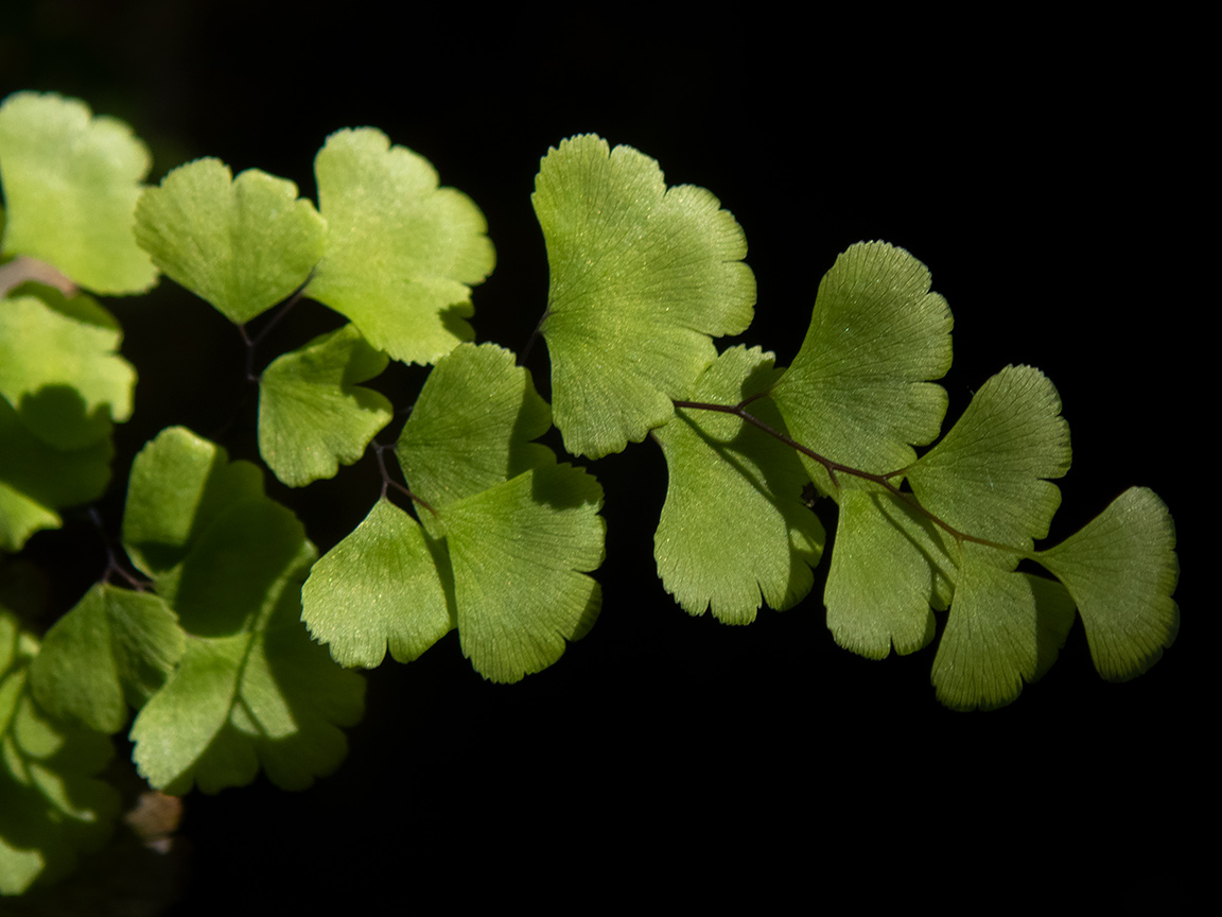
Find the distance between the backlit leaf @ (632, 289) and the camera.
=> ~6.1 cm.
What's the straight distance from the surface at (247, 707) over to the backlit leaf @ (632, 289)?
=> ~3.8 cm.
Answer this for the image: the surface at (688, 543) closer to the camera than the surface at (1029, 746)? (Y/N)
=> Y.
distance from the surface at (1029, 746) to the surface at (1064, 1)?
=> ~5.4 cm.
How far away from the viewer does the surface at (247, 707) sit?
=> ~7.3 cm.
